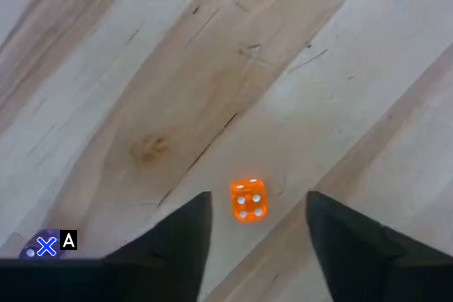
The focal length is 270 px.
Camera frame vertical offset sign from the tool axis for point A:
Down
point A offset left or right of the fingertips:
Left by 9.5 cm
